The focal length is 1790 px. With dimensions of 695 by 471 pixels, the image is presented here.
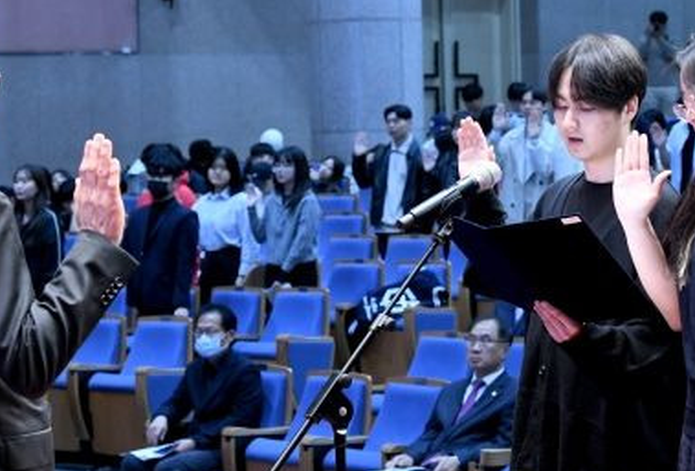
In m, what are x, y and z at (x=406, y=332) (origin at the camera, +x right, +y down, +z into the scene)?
(0.33, 0.54, 10.07)

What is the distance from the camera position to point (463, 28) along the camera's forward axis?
21.7m

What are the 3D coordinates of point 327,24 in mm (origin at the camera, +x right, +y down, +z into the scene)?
(-175, -1831, 15509)

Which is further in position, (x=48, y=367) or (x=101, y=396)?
(x=101, y=396)

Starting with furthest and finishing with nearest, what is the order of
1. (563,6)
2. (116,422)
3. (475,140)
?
(563,6), (116,422), (475,140)

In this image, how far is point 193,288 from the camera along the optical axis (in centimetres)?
1150

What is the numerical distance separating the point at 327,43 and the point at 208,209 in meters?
3.76

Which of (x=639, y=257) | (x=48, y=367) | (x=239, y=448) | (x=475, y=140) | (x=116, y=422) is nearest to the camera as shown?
(x=48, y=367)

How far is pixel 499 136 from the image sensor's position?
14.0 metres

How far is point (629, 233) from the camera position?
356 cm

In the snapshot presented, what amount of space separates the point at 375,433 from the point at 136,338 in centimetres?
242

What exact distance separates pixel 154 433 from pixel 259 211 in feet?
13.6

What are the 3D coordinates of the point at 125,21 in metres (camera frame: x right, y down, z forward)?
(-2.28, -2.20, 18.32)

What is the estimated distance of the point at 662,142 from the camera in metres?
12.7

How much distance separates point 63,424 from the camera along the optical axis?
10287 mm

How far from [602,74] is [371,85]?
11.5m

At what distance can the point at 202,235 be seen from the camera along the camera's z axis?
12115mm

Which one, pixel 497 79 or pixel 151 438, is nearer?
pixel 151 438

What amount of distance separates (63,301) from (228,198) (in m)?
9.16

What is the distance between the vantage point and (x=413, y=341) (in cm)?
1000

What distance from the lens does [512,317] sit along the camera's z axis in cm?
981

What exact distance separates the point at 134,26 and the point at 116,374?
8.88 m

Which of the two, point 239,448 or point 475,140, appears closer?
point 475,140
